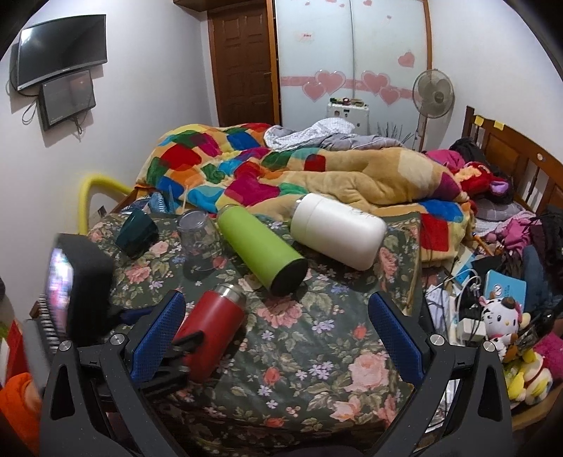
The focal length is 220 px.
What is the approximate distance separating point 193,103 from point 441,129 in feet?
8.714

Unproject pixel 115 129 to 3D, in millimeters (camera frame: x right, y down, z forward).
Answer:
(-1173, -762, 1156)

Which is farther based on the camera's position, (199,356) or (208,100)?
(208,100)

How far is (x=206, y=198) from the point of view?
672 mm

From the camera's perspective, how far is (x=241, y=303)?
25.9 cm

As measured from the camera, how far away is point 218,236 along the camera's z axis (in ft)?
1.132

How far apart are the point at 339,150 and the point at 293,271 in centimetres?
64.1

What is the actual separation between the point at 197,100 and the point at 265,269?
2707 millimetres

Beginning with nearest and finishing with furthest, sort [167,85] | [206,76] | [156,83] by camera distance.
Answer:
1. [156,83]
2. [167,85]
3. [206,76]

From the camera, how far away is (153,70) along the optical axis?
133.5cm

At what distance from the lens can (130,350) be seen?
0.062 meters

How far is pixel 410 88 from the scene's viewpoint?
4.738ft

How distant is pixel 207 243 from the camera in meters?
0.324

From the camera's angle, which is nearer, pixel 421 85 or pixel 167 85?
pixel 421 85

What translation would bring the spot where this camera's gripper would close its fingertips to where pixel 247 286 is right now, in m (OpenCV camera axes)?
(-0.041, 0.045, 0.190)

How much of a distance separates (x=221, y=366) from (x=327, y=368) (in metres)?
0.131

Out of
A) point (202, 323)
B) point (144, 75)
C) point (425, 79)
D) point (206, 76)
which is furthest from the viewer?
point (206, 76)

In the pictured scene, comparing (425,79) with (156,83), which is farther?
(156,83)

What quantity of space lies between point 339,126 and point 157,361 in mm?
1126

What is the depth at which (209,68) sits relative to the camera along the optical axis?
7.071ft

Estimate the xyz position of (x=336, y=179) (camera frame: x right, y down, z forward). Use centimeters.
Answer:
(19.5, -16.6, 65.4)

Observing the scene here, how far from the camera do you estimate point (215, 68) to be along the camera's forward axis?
2162mm

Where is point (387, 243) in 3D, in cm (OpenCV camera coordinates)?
(22.7, 2.2, 39.8)

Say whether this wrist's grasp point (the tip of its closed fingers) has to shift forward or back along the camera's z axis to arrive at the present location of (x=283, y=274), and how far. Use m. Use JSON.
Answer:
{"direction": "forward", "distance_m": 0.141}

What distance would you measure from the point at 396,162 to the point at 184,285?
25.66 inches

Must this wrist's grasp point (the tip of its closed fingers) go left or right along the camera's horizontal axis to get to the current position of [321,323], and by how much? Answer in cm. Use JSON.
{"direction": "right", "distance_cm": 6.1}

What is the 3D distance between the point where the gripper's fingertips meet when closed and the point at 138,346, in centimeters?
8.5
